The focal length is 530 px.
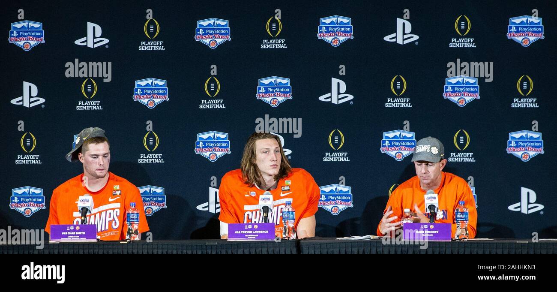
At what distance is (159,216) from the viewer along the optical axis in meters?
4.62

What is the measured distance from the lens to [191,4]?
4660 mm

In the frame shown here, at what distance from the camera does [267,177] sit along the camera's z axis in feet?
13.1

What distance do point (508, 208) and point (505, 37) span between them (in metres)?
1.45

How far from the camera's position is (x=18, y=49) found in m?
4.69

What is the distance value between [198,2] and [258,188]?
180 centimetres

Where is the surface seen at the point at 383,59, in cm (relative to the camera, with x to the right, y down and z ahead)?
(90, -74, 456)

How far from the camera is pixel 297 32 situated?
4.59m

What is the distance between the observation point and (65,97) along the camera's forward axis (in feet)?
15.3

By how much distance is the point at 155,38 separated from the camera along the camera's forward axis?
465cm

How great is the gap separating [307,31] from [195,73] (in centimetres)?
104

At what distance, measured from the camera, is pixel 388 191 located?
453cm

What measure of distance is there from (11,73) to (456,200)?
388 cm

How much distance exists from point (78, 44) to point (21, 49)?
0.51m

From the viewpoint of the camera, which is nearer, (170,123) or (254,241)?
(254,241)

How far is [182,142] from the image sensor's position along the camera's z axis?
15.1 feet

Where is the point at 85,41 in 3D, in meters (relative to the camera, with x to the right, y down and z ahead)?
(-1.70, -0.92, 4.68)

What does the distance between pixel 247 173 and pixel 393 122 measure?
139cm

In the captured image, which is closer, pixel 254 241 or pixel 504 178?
pixel 254 241

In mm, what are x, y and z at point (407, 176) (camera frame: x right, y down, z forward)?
(1100, 255, 4523)
